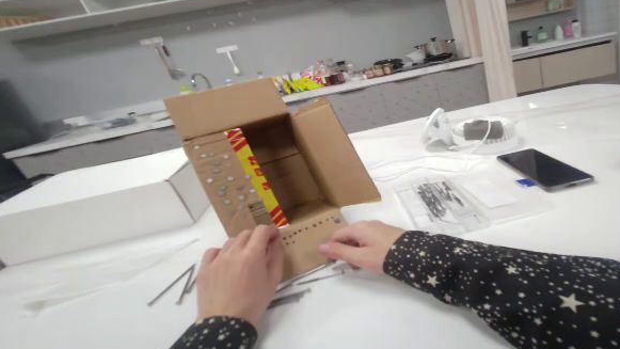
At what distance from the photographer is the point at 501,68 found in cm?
192.4

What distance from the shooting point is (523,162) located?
1.834ft

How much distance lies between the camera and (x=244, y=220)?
1.653 feet

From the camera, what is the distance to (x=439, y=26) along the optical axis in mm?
2348

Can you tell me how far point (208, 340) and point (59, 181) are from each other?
0.676 m

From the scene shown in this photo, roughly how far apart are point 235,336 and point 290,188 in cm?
33.8

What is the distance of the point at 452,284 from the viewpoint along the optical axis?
0.330 meters

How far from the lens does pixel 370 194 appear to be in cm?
47.1

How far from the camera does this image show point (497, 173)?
550mm

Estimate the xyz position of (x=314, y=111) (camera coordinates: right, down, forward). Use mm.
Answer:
(7, -117, 458)

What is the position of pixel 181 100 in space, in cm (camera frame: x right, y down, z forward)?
(-17.1, -13.9, 48.5)

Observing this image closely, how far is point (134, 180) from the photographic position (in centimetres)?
75.2

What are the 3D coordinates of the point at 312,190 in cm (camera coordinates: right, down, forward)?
(1.2, 3.6, 66.8)

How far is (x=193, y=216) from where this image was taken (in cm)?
75.5
